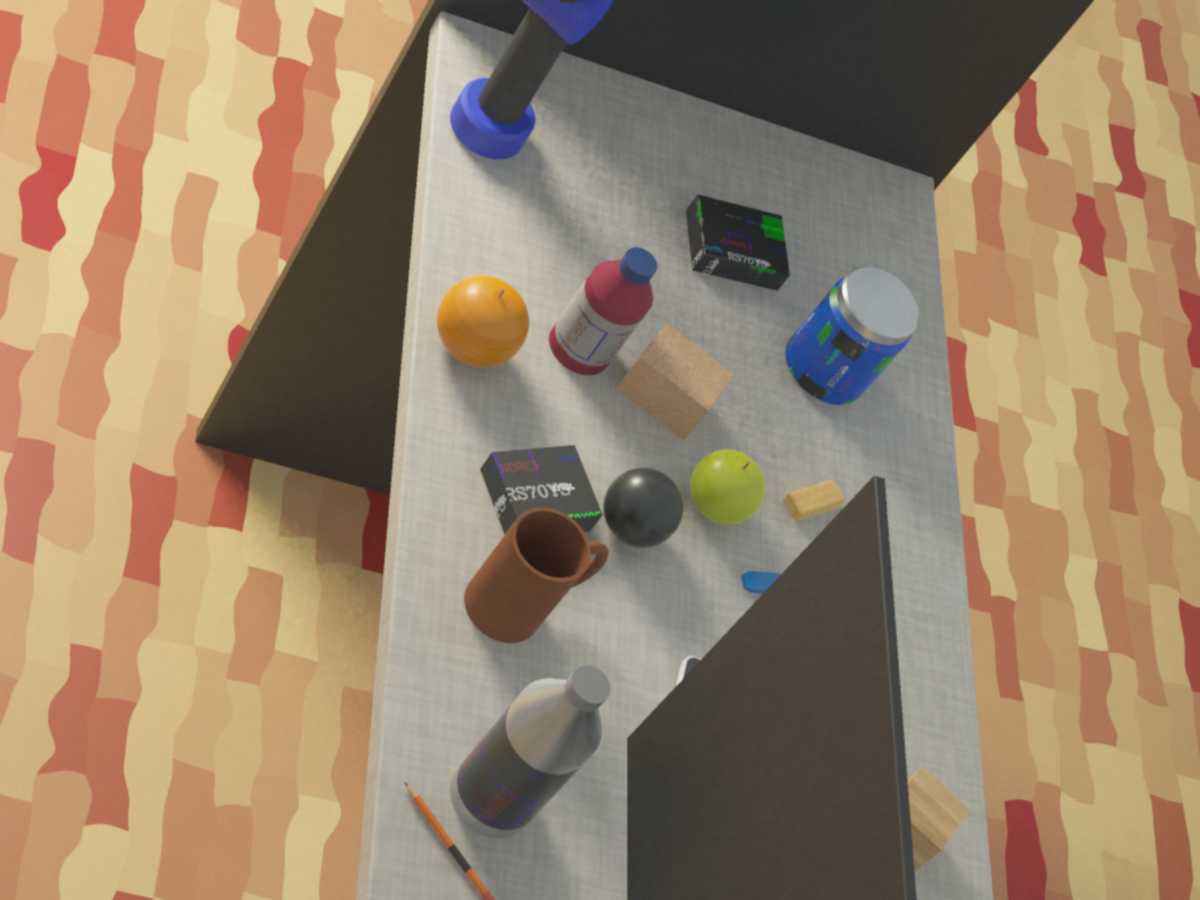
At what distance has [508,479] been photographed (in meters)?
1.996

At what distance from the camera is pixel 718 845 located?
1.627 metres

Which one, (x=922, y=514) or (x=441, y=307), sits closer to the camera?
(x=441, y=307)

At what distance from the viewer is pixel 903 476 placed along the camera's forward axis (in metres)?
2.230

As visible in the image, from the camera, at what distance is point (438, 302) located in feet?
6.912

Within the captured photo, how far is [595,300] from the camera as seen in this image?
2.066 m

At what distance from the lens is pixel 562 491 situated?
2.013 meters

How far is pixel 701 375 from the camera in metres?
2.121

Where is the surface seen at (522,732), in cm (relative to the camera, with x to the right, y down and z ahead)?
(-5.5, 20.0, 174.2)

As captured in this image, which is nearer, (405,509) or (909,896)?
(909,896)

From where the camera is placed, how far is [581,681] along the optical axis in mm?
1718

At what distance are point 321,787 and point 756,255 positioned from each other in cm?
82.4

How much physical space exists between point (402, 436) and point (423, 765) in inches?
12.05

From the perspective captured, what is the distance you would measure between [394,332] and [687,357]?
64.7 centimetres

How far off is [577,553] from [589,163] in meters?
0.506

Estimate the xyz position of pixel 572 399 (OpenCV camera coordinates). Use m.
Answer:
(-0.024, -0.043, 2.111)

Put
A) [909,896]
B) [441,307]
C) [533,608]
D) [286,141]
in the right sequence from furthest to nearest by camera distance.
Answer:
[286,141]
[441,307]
[533,608]
[909,896]
